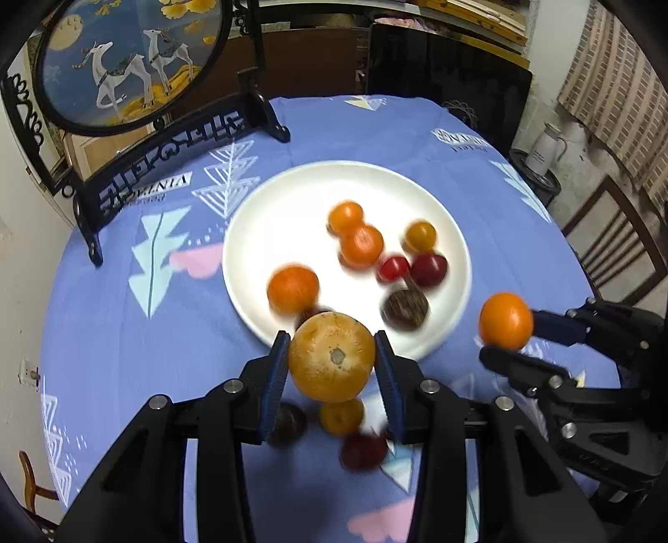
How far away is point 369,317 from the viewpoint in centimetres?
23.8

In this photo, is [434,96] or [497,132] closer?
[434,96]

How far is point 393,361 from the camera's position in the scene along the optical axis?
0.308 ft

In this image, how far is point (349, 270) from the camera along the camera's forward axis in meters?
0.264

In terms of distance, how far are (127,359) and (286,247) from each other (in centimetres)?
22.4

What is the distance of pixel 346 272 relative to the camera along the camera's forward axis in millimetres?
262

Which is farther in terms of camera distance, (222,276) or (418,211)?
(418,211)

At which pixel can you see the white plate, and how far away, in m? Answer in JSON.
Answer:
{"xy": [259, 217], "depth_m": 0.278}

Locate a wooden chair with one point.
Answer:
(618, 234)

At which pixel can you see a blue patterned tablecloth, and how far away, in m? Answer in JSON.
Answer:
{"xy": [125, 334], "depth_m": 0.219}

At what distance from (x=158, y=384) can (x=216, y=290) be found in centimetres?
12.0

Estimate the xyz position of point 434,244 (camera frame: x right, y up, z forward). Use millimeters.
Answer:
(111, 32, 258)

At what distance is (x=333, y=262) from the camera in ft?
0.878

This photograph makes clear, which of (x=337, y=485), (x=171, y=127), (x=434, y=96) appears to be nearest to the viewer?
(x=337, y=485)

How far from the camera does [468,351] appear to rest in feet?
0.745

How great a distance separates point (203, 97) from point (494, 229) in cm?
113.9

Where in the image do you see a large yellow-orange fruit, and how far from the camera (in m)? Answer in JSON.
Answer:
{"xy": [332, 356], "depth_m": 0.104}

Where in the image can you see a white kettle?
(545, 148)

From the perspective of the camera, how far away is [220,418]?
6.0 centimetres

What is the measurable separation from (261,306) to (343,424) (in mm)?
126

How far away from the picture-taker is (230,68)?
72.9 centimetres

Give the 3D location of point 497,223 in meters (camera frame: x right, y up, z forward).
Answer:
(0.244, 0.075, 0.314)
